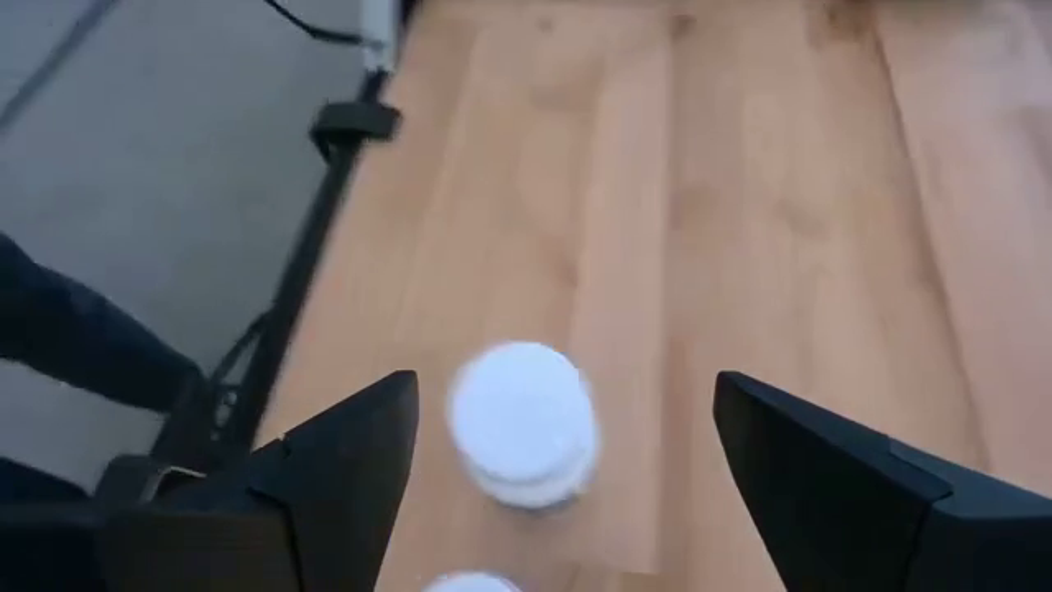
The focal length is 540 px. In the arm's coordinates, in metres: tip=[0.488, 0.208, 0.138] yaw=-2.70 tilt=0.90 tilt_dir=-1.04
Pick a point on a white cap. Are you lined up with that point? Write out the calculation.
White cap: at (523, 430)
Spot straight below the gripper: (583, 472)
Offset right in the picture ≈ -0.017 m
Offset up in the picture ≈ 0.008 m
Picture right, in the arm's axes = (cos(yaw), sin(yaw)) = (cos(-2.70), sin(-2.70)) = (-0.904, -0.427)
Picture up, in the arm's axes = (-sin(yaw), cos(yaw)) = (0.427, -0.904)
Move = offset right · picture right + offset up · picture up = -0.017 · (-0.904, -0.427) + 0.008 · (0.427, -0.904) = (0.019, 0.000) m
New position = tip + move = (0.488, 0.208) + (0.019, 0.000) = (0.507, 0.208) m
Length of the move = √(0.019² + 0.000²) = 0.019 m
Lined up (within 0.02 m)? 0.019 < 0.02, so yes
